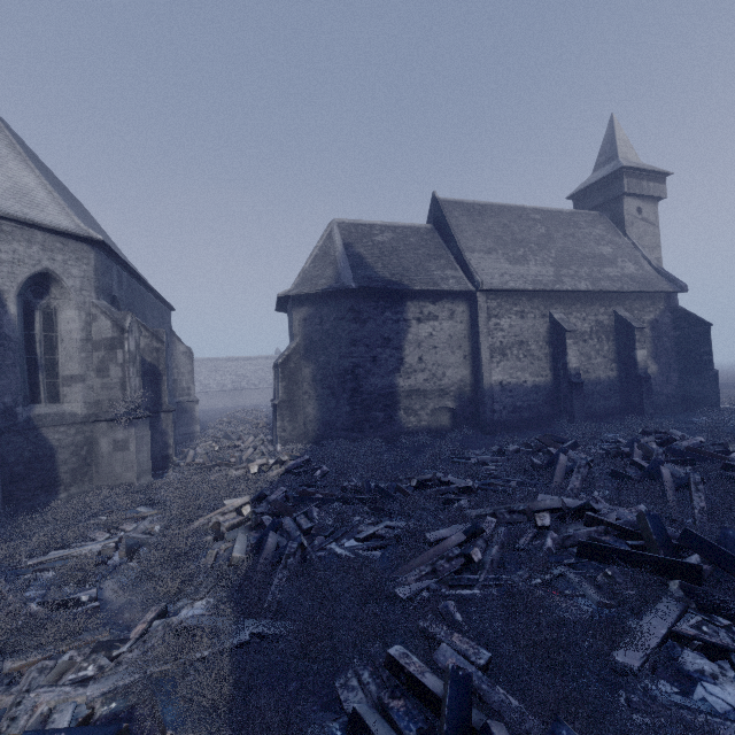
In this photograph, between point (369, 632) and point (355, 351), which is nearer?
point (369, 632)

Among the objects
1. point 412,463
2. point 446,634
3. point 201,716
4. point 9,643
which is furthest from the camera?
point 412,463

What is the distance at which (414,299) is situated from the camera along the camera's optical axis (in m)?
17.4

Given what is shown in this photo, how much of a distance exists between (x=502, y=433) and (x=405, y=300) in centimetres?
786

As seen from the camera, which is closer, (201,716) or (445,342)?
(201,716)

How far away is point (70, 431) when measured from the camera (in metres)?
10.1

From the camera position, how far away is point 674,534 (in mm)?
5379

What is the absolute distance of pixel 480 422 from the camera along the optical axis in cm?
1788

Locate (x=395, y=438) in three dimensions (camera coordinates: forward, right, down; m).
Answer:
(16.78, 1.28, 3.23)

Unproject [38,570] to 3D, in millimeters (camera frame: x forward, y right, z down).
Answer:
(6199, -5550, 3419)

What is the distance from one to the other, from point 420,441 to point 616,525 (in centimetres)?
1039

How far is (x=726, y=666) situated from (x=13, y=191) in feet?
53.6

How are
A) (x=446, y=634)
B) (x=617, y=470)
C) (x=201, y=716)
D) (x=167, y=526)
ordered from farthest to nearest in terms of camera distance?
1. (x=617, y=470)
2. (x=167, y=526)
3. (x=446, y=634)
4. (x=201, y=716)

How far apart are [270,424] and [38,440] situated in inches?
628

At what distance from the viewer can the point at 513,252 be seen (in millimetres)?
20031

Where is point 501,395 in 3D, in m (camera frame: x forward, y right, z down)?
(17.69, 6.44, 1.35)

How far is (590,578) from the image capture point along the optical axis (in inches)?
184

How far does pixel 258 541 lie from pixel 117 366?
7768 millimetres

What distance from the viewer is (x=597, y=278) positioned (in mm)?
19984

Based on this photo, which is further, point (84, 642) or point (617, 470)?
point (617, 470)

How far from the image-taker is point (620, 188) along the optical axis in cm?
2342

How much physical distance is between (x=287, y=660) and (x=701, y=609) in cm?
450

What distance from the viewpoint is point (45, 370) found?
10109mm
